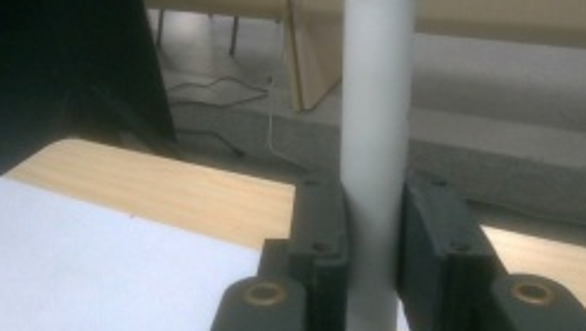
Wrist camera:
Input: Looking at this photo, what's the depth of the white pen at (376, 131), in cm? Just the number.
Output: 9.0
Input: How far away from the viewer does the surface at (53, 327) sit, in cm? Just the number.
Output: 33.3
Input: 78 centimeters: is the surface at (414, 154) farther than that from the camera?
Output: yes
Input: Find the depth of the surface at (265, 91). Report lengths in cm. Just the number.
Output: 204.9
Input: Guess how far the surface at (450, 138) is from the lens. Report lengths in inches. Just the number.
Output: 65.1
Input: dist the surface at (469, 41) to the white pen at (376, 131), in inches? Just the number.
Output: 92.8
